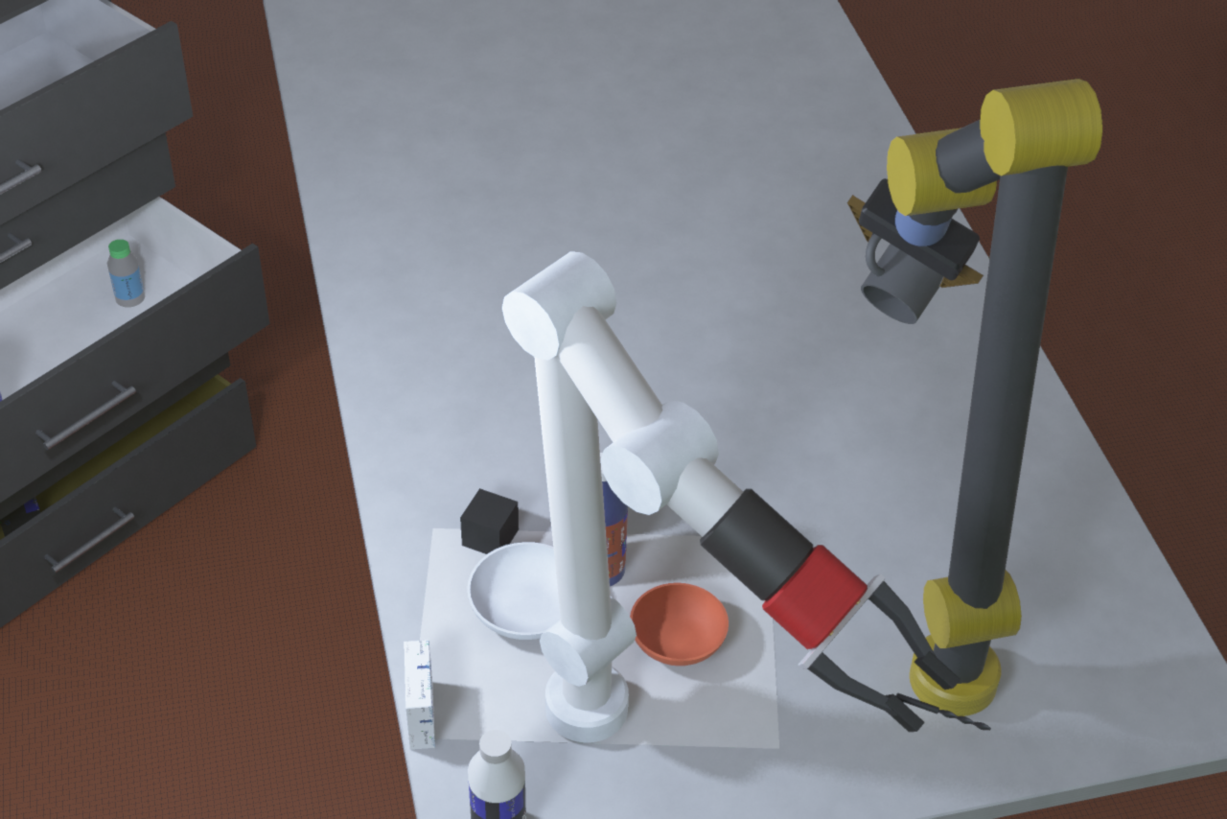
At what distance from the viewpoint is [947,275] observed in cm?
180.6

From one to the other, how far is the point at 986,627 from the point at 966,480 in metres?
0.178

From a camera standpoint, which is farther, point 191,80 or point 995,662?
point 191,80

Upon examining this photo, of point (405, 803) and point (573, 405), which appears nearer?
point (573, 405)

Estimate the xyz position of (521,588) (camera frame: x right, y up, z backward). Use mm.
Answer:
(-102, -200, -2038)

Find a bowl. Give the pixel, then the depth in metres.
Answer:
[679, 623], 2.007 metres

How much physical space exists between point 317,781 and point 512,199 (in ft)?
2.843

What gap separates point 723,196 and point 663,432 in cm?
112.2

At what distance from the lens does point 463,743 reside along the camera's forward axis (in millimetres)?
1896

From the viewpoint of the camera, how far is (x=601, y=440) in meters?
2.208

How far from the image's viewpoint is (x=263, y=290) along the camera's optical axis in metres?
2.701

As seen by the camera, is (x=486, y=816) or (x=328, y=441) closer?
(x=486, y=816)

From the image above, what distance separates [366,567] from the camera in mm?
2863

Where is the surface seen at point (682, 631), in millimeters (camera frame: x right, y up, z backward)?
(75, -244, -2000)

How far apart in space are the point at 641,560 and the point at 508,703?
246mm

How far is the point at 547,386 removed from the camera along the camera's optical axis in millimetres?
1590

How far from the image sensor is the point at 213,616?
9.149 ft

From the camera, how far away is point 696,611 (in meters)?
2.012
